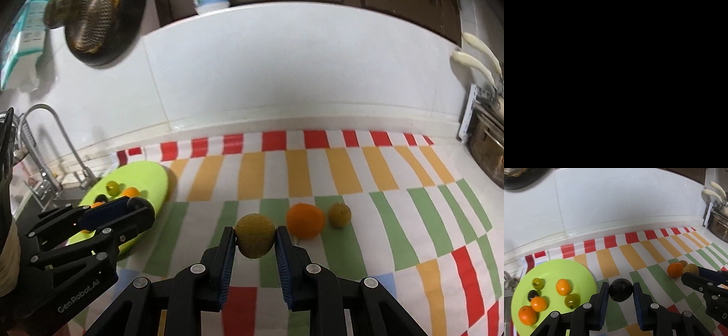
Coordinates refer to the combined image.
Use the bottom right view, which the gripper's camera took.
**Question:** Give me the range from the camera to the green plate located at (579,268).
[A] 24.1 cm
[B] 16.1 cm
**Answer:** [A]

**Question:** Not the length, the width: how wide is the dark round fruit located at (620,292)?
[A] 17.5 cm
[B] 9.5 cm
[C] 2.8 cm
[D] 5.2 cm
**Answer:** [C]

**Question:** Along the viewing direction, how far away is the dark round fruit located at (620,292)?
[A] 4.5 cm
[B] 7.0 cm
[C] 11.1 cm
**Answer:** [C]

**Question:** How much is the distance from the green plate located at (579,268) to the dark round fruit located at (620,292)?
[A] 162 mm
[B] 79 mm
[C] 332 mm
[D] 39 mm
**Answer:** [A]

